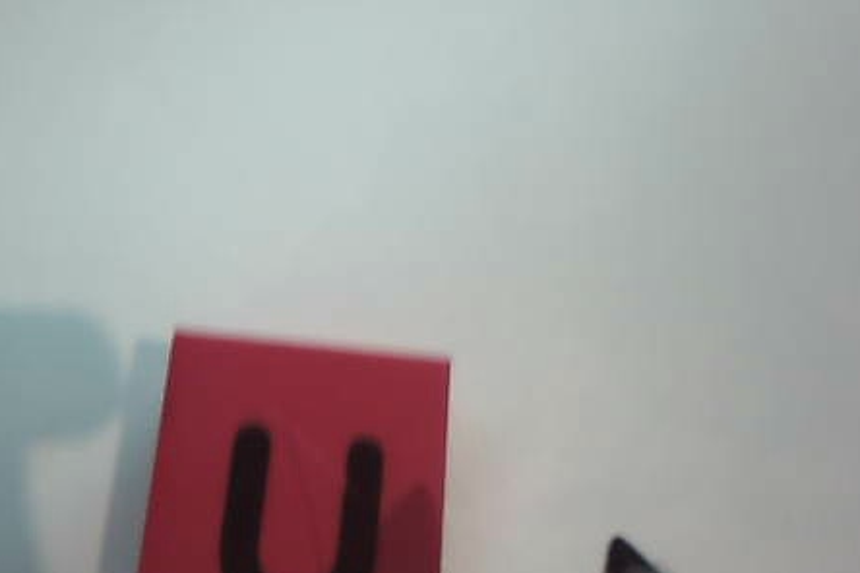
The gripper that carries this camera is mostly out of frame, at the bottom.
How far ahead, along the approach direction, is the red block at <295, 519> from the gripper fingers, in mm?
40 mm
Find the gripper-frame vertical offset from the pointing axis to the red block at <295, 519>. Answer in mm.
down by 37 mm
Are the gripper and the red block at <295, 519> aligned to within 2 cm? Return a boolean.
false
